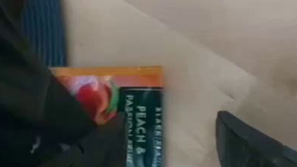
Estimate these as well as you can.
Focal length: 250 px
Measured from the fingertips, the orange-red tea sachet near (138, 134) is 2 cm away.
